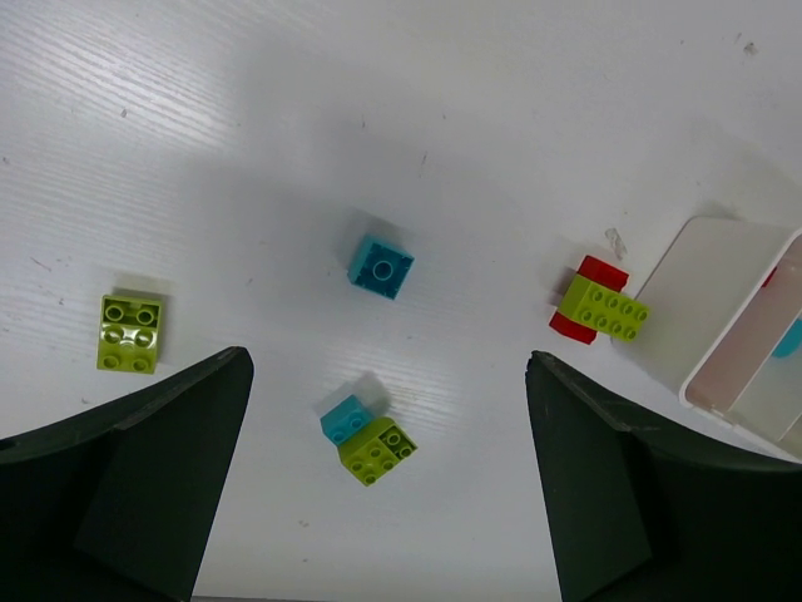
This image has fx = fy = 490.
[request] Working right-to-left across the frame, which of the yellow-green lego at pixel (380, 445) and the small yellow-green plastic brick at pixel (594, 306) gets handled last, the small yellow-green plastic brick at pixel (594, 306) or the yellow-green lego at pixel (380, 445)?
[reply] the yellow-green lego
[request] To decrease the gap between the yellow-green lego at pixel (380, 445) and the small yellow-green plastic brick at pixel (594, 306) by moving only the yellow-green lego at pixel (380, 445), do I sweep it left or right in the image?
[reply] right
